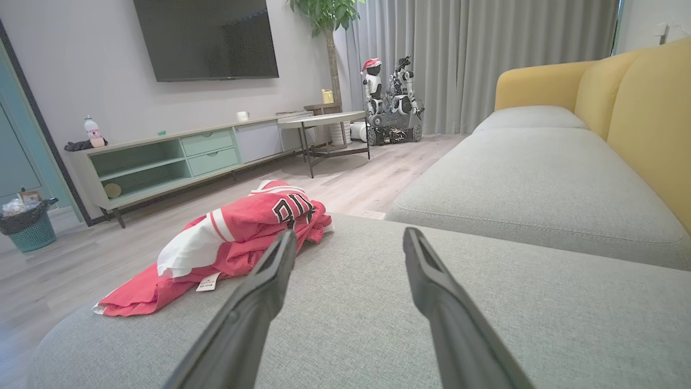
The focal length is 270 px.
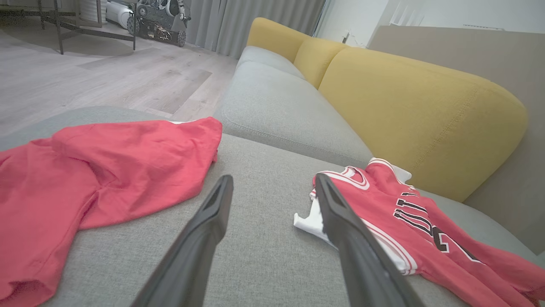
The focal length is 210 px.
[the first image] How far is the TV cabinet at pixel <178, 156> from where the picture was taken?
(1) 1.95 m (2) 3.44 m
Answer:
1
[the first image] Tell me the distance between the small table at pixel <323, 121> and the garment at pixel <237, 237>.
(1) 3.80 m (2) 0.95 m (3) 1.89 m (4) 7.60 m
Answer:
3
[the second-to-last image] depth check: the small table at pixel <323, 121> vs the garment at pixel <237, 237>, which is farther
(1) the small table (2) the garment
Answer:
1
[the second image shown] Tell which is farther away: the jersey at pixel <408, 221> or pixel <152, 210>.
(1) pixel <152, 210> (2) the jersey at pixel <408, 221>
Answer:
2
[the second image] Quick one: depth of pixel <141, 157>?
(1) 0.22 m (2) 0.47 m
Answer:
1
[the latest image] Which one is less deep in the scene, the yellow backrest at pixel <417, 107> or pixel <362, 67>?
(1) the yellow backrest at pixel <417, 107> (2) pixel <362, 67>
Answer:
1
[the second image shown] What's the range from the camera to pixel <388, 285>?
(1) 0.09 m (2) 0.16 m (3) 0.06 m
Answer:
3
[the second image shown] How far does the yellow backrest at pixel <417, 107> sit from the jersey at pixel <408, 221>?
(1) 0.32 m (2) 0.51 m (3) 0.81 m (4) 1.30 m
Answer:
2
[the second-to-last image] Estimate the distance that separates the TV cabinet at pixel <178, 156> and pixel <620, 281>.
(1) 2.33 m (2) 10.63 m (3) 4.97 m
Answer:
1
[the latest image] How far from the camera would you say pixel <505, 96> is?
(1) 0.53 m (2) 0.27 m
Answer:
1
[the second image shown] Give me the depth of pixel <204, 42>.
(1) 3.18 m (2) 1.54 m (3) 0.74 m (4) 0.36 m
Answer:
1
